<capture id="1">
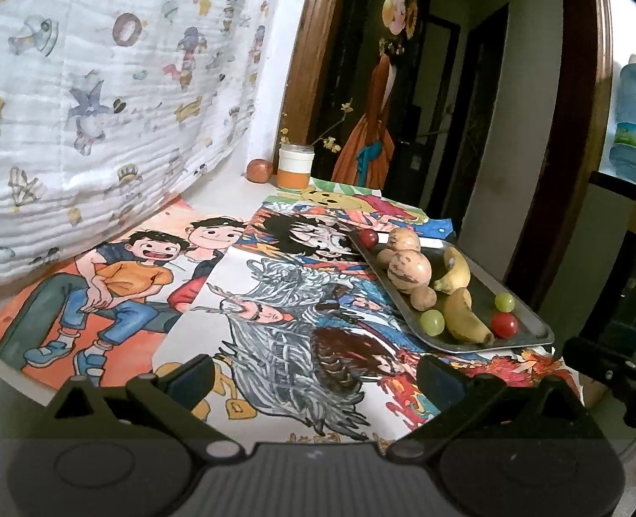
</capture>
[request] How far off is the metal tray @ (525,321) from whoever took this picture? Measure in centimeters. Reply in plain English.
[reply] Roughly 33.7 centimeters.
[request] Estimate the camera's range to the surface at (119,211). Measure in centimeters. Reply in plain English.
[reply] Depth: 28.2 centimeters.
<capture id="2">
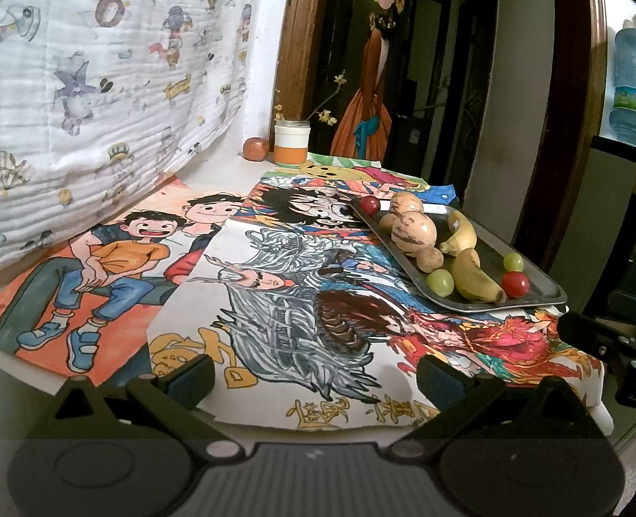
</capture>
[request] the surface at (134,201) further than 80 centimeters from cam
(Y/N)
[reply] N
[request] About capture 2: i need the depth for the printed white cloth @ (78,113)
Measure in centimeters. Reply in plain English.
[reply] Roughly 19.3 centimeters from the viewpoint.
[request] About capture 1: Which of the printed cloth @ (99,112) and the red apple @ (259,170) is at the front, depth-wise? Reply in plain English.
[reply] The printed cloth is closer to the camera.
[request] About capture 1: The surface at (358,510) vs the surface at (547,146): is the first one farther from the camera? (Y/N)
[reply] N
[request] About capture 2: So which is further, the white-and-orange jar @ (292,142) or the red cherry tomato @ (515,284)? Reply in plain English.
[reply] The white-and-orange jar is further.
